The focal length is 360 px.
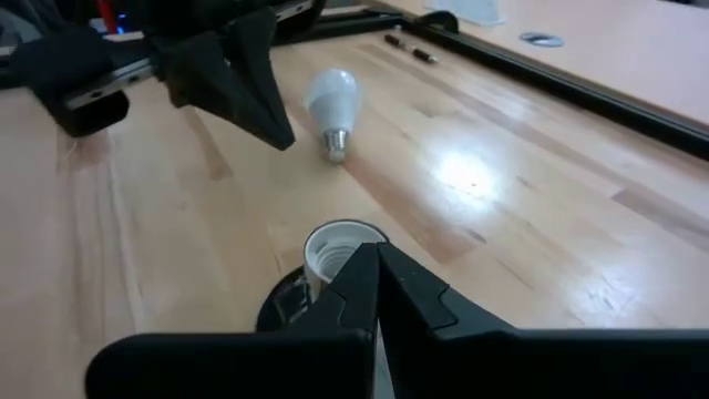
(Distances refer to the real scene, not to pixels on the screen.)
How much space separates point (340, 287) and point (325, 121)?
0.286 m

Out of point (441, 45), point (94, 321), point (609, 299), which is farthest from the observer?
point (441, 45)

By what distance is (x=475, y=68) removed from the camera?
21.50 inches

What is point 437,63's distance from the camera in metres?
0.554

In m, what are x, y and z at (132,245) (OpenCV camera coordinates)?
(-0.161, 0.035, 0.260)

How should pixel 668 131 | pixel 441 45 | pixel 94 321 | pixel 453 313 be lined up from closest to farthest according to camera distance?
pixel 453 313
pixel 94 321
pixel 668 131
pixel 441 45

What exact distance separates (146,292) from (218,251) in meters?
0.051

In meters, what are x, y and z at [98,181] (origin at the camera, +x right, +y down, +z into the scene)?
(-0.225, -0.014, 0.314)

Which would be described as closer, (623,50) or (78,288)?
(78,288)

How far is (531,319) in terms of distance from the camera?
0.221m

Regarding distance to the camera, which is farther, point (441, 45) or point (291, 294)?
point (441, 45)

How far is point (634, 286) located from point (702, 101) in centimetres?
39.3

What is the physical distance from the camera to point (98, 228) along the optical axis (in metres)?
0.272

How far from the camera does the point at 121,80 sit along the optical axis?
19.2 cm

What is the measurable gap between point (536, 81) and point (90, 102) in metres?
0.512

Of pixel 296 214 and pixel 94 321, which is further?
pixel 296 214

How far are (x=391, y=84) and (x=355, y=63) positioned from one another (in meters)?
0.091

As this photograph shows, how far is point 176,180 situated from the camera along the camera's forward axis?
31.9 centimetres

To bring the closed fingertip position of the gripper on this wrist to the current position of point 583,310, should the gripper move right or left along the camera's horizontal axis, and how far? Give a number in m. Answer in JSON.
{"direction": "right", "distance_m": 0.136}

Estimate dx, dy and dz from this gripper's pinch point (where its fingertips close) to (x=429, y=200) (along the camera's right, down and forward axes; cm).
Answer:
(5.4, -1.6, 19.8)

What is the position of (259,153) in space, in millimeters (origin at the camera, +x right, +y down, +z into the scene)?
(-92, -43, 354)

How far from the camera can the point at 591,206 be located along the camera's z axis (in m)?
0.305

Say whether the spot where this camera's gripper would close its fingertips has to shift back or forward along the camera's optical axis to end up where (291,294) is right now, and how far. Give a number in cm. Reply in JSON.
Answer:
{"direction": "forward", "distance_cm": 10.6}

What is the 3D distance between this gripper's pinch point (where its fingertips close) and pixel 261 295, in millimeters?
147

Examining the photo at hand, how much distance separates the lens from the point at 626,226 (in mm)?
287

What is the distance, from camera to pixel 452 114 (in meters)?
0.426

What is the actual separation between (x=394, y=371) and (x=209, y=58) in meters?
0.182
